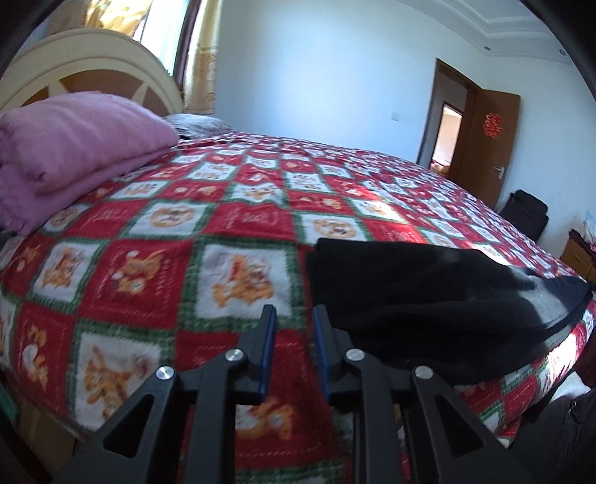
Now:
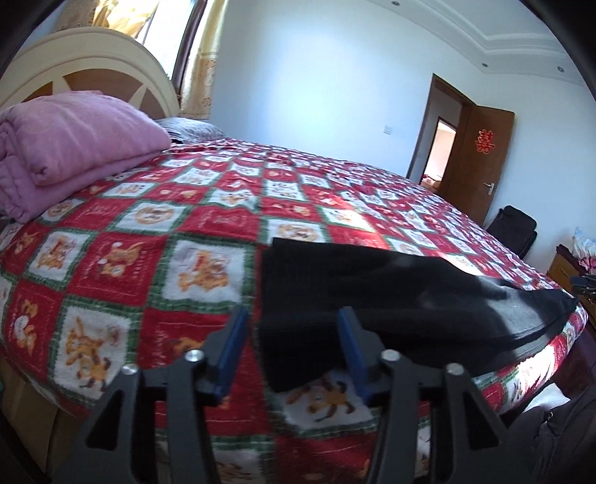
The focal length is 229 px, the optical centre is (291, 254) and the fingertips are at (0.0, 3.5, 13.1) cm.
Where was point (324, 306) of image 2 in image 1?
[378, 308]
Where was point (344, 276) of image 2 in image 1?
[396, 277]
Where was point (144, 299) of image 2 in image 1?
[174, 320]
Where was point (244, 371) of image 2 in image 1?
[306, 396]
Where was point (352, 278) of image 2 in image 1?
[404, 278]
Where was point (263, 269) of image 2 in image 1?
[310, 274]
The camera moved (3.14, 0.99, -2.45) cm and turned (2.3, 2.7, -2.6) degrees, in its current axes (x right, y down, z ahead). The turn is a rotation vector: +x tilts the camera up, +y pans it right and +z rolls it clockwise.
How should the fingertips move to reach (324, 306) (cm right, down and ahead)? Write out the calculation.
Same point in image 1: (378, 308)
Lens distortion: too large to triangulate
Depth: about 15.8 cm
Right of the camera = (x - centre x) * depth / focal length = (324 - 291) * 15.8 / 229 = 2.3 cm
Down from the camera = (y - centre y) * depth / focal length = (306 - 254) * 15.8 / 229 = 3.6 cm
Offset = (right, down, depth) - fingertips = (2.3, 3.6, 15.8) - (0.0, 3.5, 13.1) = (2.3, 0.1, 2.7) cm
Would the fingertips close on that exact spot? no
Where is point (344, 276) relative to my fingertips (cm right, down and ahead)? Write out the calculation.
Same point in image 1: (396, 277)
Lens distortion: too large to triangulate
Depth: about 20.5 cm
Right of the camera = (x - centre x) * depth / focal length = (344 - 291) * 20.5 / 229 = 4.7 cm
Down from the camera = (y - centre y) * depth / focal length = (276 - 254) * 20.5 / 229 = 2.0 cm
Offset = (right, down, depth) - fingertips = (4.7, 2.0, 20.5) - (0.0, 3.5, 13.1) = (4.7, -1.5, 7.4) cm
Would the fingertips close on that exact spot? no
